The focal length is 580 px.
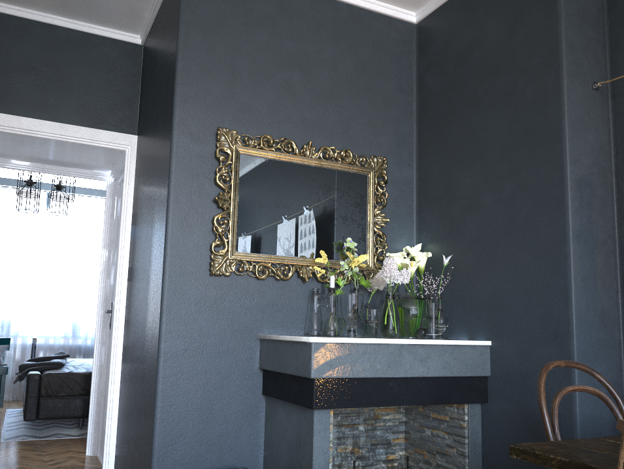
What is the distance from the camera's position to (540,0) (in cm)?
281

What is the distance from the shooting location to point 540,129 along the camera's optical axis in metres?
2.73

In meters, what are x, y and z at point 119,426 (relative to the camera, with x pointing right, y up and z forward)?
(-1.18, -1.18, 3.53)

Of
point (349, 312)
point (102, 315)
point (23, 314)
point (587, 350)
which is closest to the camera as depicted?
point (587, 350)

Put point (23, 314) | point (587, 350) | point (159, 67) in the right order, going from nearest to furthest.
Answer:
point (587, 350) → point (159, 67) → point (23, 314)

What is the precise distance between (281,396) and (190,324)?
1.86 feet

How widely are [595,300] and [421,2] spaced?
2081mm

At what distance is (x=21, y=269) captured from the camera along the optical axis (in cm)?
757

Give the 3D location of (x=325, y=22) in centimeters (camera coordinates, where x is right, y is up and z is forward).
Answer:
(8, 124, 343)

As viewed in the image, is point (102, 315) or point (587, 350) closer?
point (587, 350)

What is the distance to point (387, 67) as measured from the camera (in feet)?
11.8

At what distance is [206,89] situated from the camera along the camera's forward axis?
9.95ft

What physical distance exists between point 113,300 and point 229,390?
6.42 feet

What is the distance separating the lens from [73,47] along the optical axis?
3.87 metres

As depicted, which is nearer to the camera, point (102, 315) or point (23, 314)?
point (102, 315)

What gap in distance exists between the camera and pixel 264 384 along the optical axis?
2.92m

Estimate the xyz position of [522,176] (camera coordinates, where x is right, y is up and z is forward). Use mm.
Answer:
(1008, 275, 2795)

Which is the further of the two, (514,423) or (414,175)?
(414,175)

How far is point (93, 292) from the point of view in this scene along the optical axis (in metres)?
7.94

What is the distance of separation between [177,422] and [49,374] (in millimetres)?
3025

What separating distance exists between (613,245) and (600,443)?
4.42 ft

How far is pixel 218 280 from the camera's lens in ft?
9.59

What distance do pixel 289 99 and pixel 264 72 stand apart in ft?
0.64
